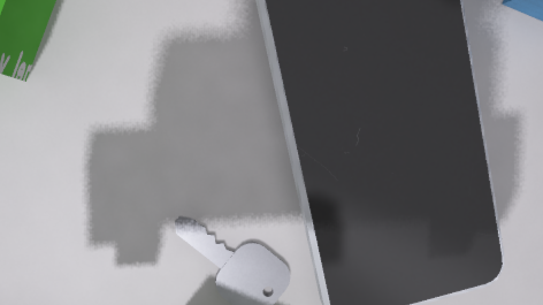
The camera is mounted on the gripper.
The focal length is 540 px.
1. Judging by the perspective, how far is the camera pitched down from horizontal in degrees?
80
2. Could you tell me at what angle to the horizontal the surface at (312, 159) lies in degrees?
0
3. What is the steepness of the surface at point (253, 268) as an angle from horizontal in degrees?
0
